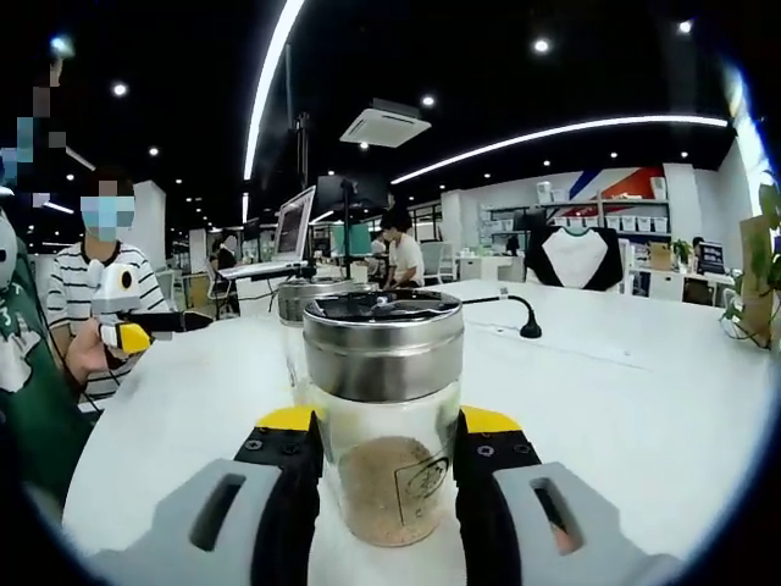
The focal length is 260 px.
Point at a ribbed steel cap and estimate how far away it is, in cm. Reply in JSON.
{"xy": [381, 347], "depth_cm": 7.0}
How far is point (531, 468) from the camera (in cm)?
5.2
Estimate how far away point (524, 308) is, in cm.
54.3
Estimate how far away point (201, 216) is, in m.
4.632
